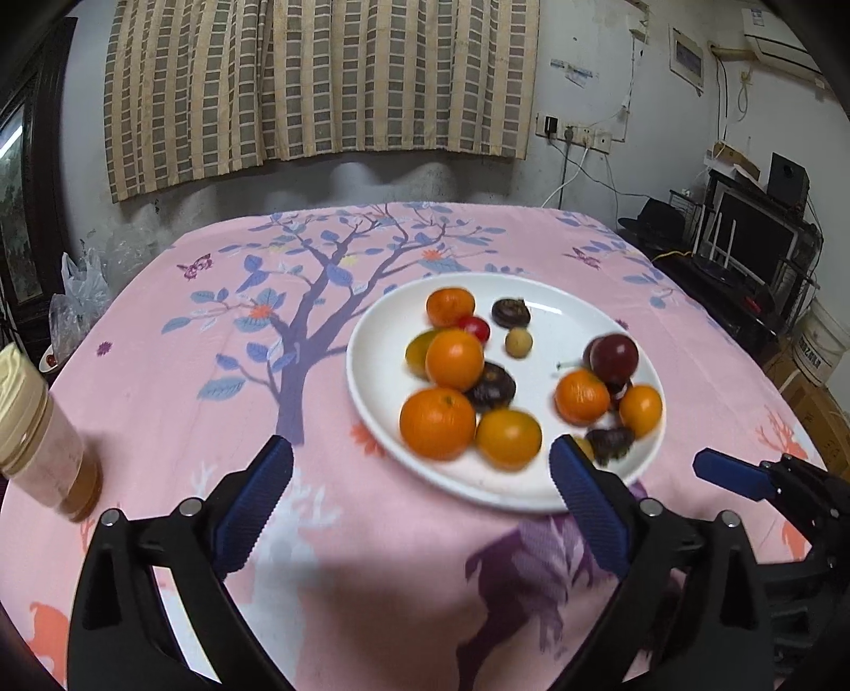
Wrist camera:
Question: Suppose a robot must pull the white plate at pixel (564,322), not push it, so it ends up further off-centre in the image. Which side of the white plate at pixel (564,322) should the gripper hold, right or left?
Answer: Right.

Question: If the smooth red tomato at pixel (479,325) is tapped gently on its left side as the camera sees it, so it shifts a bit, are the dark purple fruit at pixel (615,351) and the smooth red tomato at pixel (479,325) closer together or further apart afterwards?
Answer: Closer together.

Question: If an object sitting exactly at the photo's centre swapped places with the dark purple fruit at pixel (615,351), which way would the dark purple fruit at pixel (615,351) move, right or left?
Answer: Left.

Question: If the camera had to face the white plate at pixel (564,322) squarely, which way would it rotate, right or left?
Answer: Right.

